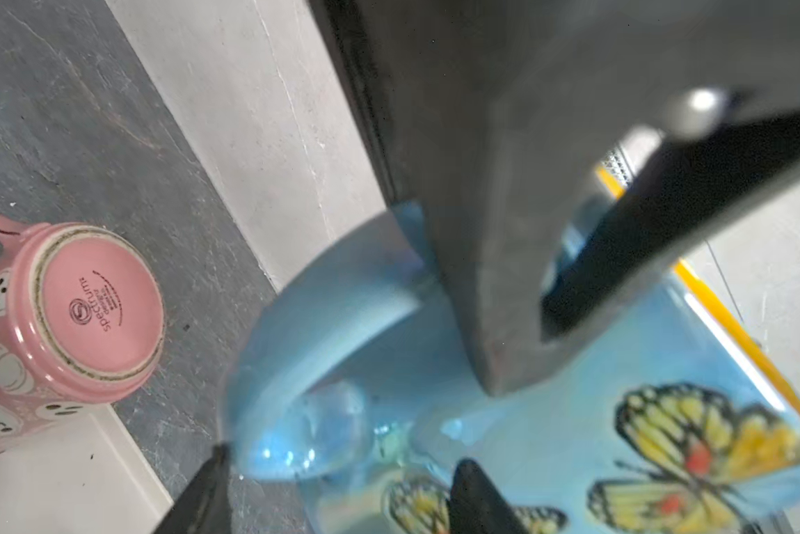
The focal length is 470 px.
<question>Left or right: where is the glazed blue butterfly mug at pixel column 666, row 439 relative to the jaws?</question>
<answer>Right for the glazed blue butterfly mug at pixel column 666, row 439.</answer>
